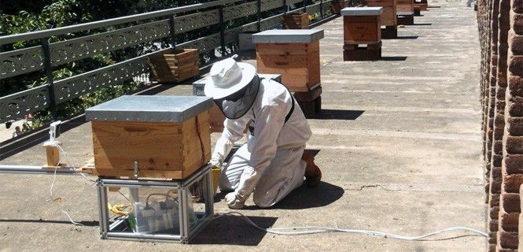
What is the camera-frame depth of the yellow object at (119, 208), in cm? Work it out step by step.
Opposite edges: (108, 209), (128, 211)
Actual size parallel to the image plane ≈ 18.8 cm
Apparent size = sqrt((128 - 108)^2 + (211 - 209)^2) = 20 px
Focal length ≈ 810 px
Depth = focal length * actual size / apparent size = 810 * 18.8 / 20 = 761.4 cm
